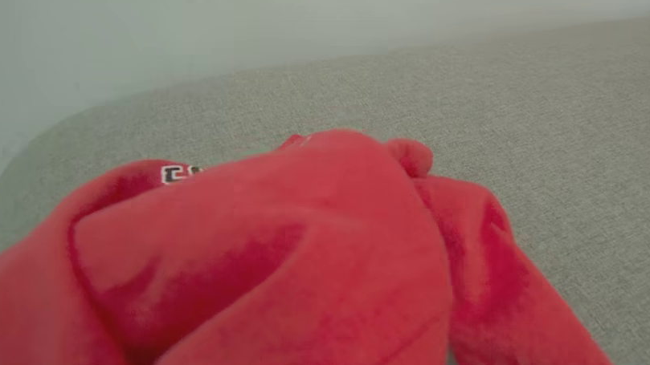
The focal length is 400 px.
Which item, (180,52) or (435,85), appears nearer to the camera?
(435,85)

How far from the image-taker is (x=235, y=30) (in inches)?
15.73

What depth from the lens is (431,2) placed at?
426 millimetres

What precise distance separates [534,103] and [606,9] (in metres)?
0.41

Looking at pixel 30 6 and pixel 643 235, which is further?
pixel 30 6

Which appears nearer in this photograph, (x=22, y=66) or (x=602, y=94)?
(x=602, y=94)

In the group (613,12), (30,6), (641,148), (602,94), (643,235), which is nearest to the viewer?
(643,235)

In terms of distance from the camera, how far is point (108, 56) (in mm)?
386

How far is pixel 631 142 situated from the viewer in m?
0.18

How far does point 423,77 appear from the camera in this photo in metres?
0.24

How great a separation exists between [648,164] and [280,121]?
193 mm

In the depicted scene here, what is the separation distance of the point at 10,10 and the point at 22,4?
0.034 feet

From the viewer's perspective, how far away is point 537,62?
0.25 metres

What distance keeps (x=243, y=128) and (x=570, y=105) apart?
0.18 meters

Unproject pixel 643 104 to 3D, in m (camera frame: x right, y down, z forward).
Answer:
(0.182, -0.047, 0.204)

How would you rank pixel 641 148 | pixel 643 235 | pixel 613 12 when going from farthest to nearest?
pixel 613 12
pixel 641 148
pixel 643 235

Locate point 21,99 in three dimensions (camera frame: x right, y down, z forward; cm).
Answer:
(-26.9, -7.3, 39.0)

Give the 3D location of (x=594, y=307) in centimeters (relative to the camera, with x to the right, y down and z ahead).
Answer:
(9.8, 4.6, 12.6)

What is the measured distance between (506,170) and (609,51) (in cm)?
15.6

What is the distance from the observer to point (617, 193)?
160mm

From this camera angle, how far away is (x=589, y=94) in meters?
0.22

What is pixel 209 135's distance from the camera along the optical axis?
228 mm

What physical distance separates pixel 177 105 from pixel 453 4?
0.33 meters
